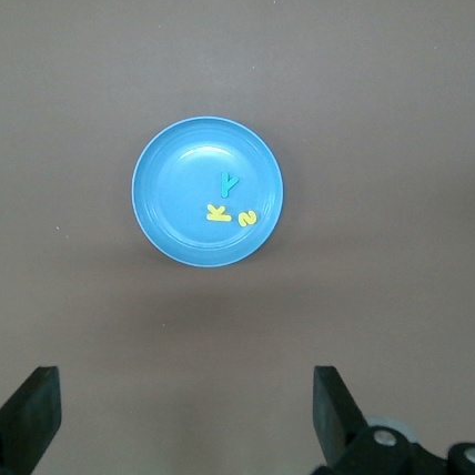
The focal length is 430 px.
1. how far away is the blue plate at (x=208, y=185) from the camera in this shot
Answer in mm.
Approximately 577 millimetres
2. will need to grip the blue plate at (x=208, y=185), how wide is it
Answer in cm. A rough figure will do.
Approximately 20 centimetres
